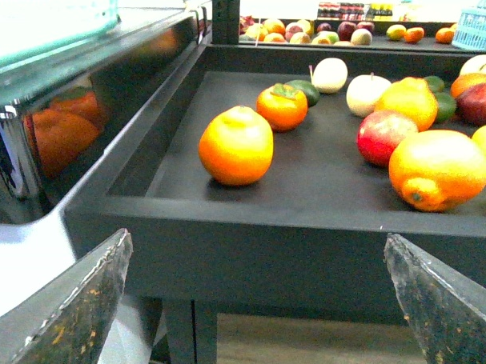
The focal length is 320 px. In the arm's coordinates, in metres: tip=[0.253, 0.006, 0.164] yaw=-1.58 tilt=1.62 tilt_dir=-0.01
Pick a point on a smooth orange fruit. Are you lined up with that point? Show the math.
Smooth orange fruit: at (237, 146)
Spot straight below the gripper: below the image
Gap right in the image: about 0.003 m
Gap up in the image: about 0.249 m
Image right, in the arm's axes = (cos(yaw), sin(yaw)) = (cos(-1.58), sin(-1.58)) = (-0.009, -1.000)
Image up, in the arm's axes = (-sin(yaw), cos(yaw)) = (1.000, -0.009)
Move = gap right * image right + gap up * image up = 0.003 * (-0.009, -1.000) + 0.249 * (1.000, -0.009) = (0.249, -0.005) m
Goal = tip + move = (0.253, 0.006) + (0.249, -0.005) = (0.502, 0.001) m
Distance to move = sqrt(0.249^2 + (-0.005)^2) = 0.249 m
Lined up (within 0.02 m)? 0.249 >= 0.02, so no
